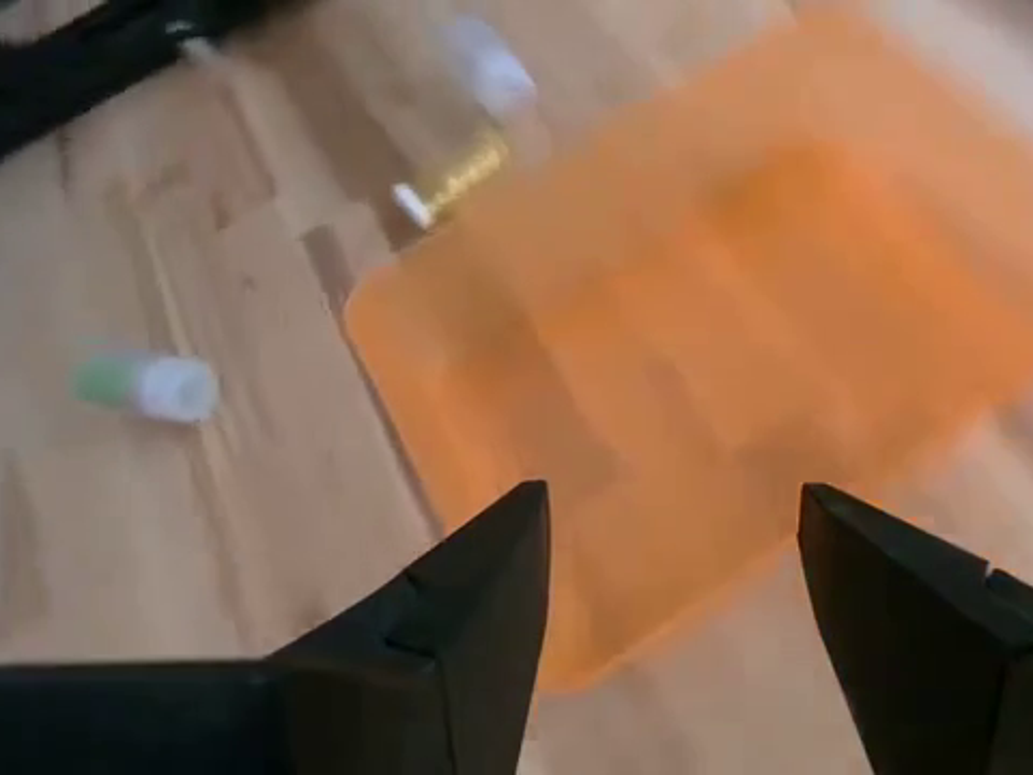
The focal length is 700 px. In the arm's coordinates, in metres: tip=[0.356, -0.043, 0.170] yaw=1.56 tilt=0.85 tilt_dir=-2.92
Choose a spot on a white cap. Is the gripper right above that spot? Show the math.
White cap: pixel (173, 379)
Going straight down, the gripper lands at: (767, 639)
Gap right in the image ~ -0.276 m
Gap up in the image ~ 0.125 m
Image right, in the arm's axes = (cos(yaw), sin(yaw)) = (cos(1.56), sin(1.56)) = (0.011, 1.000)
Image up, in the arm's axes = (-sin(yaw), cos(yaw)) = (-1.000, 0.011)
Move = gap right * image right + gap up * image up = -0.276 * (0.011, 1.000) + 0.125 * (-1.000, 0.011) = (-0.128, -0.275) m
Target = tip + move = (0.356, -0.043) + (-0.128, -0.275) = (0.228, -0.318) m
Length of the move = sqrt((-0.128)**2 + (-0.275)**2) = 0.303 m
Lined up (within 0.02 m)? 0.303 >= 0.02, so no
